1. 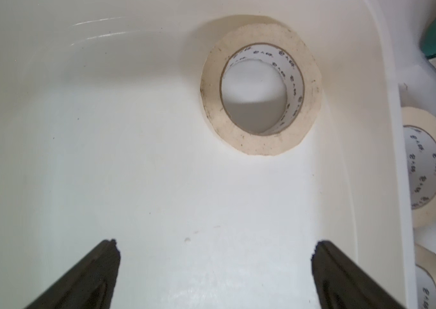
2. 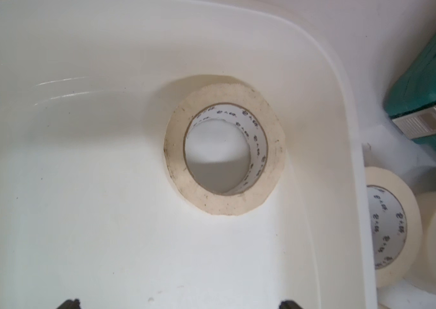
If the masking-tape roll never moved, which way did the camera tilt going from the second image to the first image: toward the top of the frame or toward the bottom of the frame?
toward the bottom of the frame
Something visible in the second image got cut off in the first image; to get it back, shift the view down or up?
up
